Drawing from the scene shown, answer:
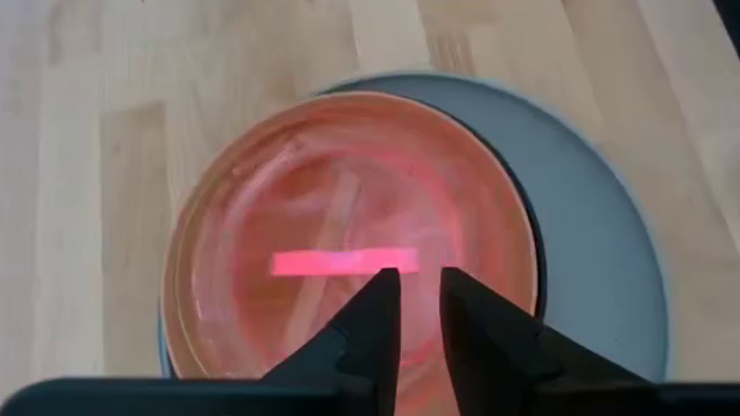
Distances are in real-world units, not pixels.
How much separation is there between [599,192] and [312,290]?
0.544 feet

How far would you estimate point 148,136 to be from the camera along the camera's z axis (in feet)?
0.990

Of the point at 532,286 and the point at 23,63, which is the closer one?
the point at 532,286

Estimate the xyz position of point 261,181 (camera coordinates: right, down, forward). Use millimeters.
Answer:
(-58, -14, 238)

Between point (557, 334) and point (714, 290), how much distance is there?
0.726 ft

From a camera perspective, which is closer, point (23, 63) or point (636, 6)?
point (636, 6)

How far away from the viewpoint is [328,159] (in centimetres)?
23.2

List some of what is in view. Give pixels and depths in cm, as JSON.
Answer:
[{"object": "small translucent pink plate", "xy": [346, 241], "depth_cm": 22.3}]

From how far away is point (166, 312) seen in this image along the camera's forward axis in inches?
8.70

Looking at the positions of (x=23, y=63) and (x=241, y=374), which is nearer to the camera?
(x=241, y=374)

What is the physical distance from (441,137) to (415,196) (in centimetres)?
3.0

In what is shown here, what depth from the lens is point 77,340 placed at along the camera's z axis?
26.8 centimetres

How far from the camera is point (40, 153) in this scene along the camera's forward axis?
309mm

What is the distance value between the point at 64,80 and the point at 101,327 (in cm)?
18.4

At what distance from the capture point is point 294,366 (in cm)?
6.2

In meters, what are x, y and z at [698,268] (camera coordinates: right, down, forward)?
(0.177, 0.033, 0.232)

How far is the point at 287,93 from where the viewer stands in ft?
0.974

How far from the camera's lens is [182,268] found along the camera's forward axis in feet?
0.755
